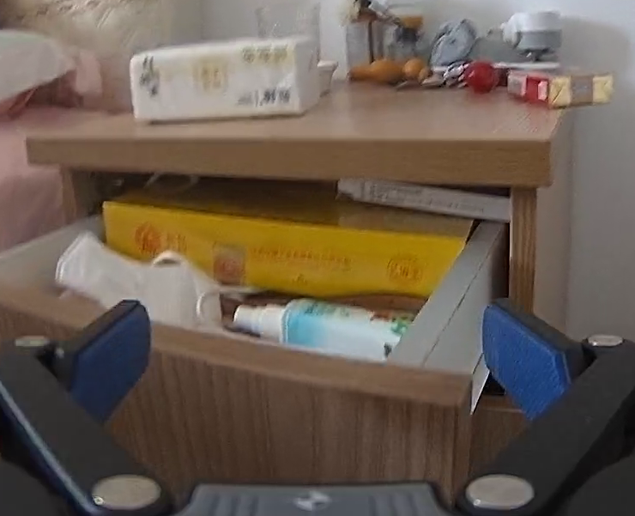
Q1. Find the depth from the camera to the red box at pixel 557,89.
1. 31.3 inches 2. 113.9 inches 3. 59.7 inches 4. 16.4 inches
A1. 4

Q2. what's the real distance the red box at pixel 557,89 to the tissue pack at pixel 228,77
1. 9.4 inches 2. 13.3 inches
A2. 1

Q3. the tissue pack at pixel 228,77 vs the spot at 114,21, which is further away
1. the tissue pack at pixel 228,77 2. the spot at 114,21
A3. 2

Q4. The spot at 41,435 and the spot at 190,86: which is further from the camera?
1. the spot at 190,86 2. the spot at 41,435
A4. 1

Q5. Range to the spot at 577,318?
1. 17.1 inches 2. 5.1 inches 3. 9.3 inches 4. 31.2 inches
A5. 4

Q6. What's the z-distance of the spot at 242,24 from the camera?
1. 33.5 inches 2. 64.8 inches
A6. 1

